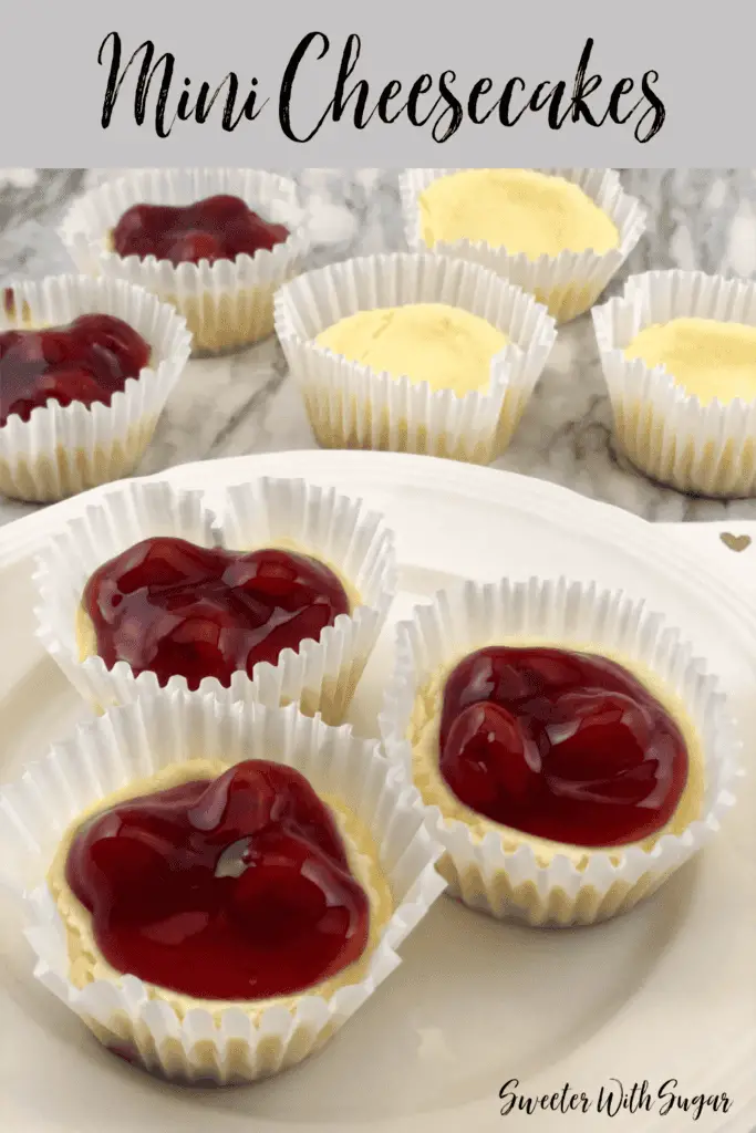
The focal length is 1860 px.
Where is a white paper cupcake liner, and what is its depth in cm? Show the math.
Location: (228, 529)
Edge pixels: (34, 577), (394, 586)
Size in the image = sqrt((394 - 34)^2 + (586 - 577)^2) = 360 px
Actual size ≈ 7.0 cm
Distance = focal length * actual size / size in the image = 1860 * 7.0 / 360 = 36.2 cm
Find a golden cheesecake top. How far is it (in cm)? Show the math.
Location: (514, 212)
Edge pixels: (418, 200), (615, 226)
Size in the image = sqrt((615 - 418)^2 + (226 - 200)^2) = 199 px
Actual size ≈ 5.4 cm
Distance = focal length * actual size / size in the image = 1860 * 5.4 / 199 = 50.5 cm
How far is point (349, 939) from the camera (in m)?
0.29
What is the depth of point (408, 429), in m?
0.43
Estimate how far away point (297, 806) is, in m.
0.30
